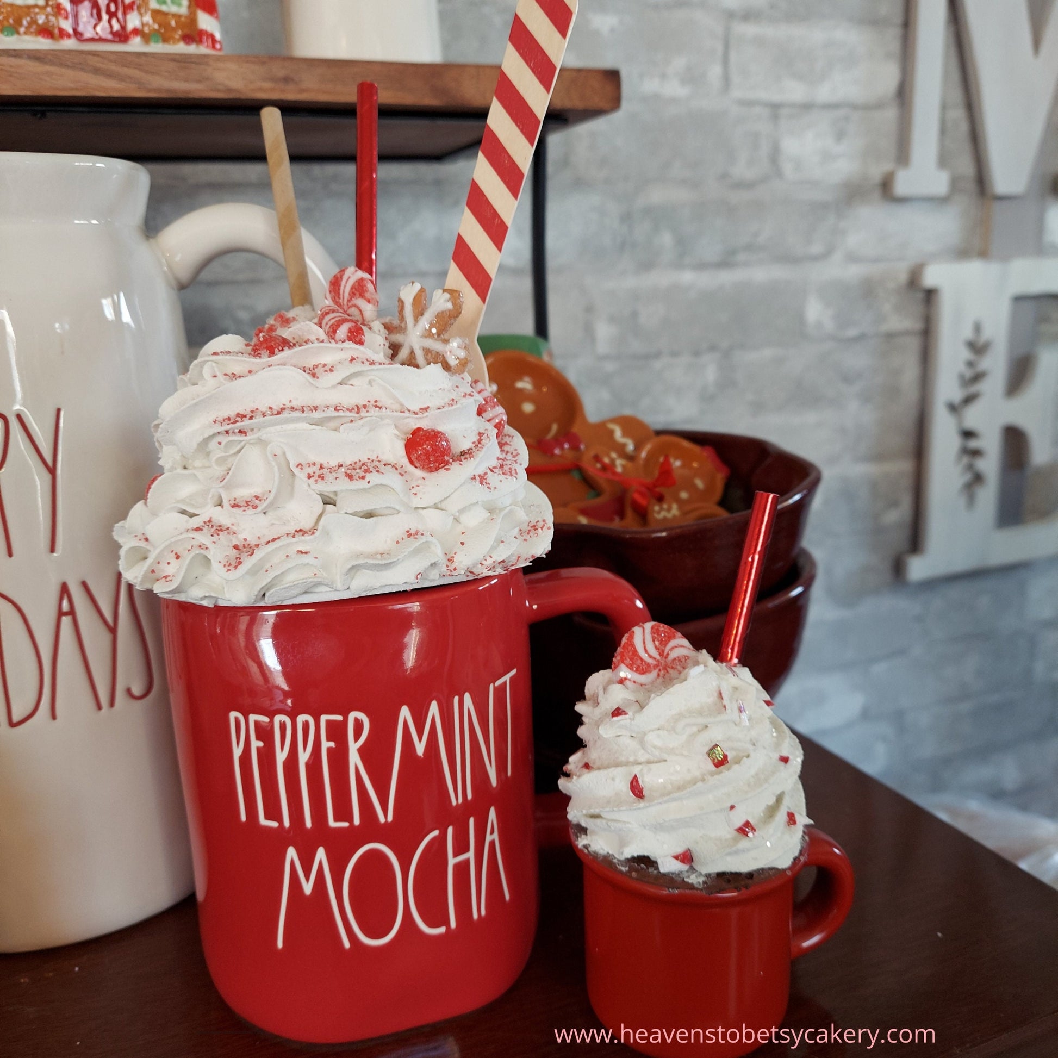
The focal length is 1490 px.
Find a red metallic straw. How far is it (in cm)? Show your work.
Position in the image: (367, 178)
Edge pixels: (367, 80), (373, 281)
Span in the image = √((373 − 367)² + (281 − 80)²) = 201 px
Real span ≈ 5.4 cm
Distance from the camera = focal length × real span / span in the image = 1490 × 5.4 / 201 = 40.0 cm
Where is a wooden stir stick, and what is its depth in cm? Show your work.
Position in the image: (285, 206)
Edge pixels: (268, 107), (302, 304)
Span in the image = √((302 − 268)² + (304 − 107)²) = 200 px
Real span ≈ 5.6 cm
Distance from the camera = focal length × real span / span in the image = 1490 × 5.6 / 200 = 41.7 cm
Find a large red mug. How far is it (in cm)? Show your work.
Position in the image: (365, 794)
Edge pixels: (302, 1039), (420, 590)
Span in the image = √((420 − 302)² + (1039 − 590)²) = 464 px
Real span ≈ 12.2 cm
Distance from the camera = focal length × real span / span in the image = 1490 × 12.2 / 464 = 39.2 cm
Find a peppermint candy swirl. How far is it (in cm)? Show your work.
Position in the image: (651, 654)
Edge pixels: (612, 667), (689, 641)
Span in the image = √((689 − 612)² + (667 − 641)²) = 81 px
Real span ≈ 2.1 cm
Distance from the camera = focal length × real span / span in the image = 1490 × 2.1 / 81 = 38.6 cm
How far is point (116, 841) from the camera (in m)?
0.442
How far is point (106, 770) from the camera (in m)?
0.436
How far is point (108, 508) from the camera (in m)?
0.422
